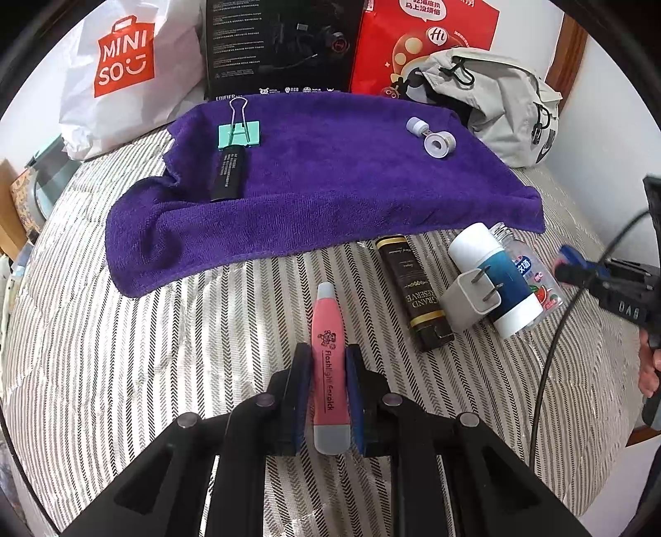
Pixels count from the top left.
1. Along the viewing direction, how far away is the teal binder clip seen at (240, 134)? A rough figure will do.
The depth is 204 mm.
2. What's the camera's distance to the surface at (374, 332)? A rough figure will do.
I'd estimate 137 mm.
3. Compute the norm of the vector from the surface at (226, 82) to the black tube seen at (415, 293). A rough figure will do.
Roughly 367 mm.
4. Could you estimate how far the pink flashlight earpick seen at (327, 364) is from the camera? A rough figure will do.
Roughly 110 mm from the viewpoint.
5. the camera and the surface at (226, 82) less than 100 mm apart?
No
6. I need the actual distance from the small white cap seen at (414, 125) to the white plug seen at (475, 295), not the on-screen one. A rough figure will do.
Straight line: 242 mm.
